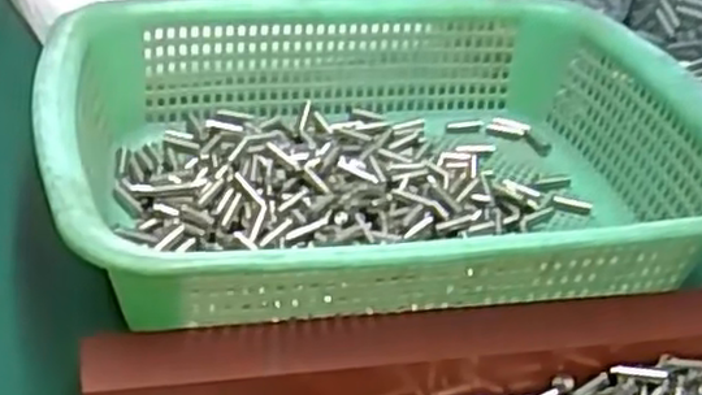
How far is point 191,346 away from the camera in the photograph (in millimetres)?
318

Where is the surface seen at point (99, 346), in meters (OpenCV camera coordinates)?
(-0.088, 0.052, 0.311)

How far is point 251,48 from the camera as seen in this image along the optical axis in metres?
0.483

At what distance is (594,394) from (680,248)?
70 millimetres

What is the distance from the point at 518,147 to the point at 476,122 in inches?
1.14

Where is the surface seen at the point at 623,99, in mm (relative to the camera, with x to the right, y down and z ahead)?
(141, -51, 473)

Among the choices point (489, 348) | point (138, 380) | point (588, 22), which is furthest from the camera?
point (588, 22)

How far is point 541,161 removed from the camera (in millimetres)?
509

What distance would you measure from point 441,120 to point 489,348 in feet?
0.700

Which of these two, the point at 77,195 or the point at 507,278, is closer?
the point at 77,195

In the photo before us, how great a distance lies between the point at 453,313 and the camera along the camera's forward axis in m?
0.355

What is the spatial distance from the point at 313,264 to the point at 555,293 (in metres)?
0.114

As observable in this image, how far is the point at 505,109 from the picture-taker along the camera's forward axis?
53.6 cm

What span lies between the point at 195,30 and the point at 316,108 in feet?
0.268

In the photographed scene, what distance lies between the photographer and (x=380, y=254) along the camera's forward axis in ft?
1.007

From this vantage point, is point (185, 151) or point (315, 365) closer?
point (315, 365)

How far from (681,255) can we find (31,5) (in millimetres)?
432

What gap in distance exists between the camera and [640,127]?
462mm

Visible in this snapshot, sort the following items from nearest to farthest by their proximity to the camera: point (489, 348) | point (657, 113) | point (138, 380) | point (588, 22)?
point (138, 380) < point (489, 348) < point (657, 113) < point (588, 22)

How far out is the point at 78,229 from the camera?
29.7 centimetres

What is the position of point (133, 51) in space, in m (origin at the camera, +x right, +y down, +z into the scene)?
(-0.112, -0.075, 0.462)

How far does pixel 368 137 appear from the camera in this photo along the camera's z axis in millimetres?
498
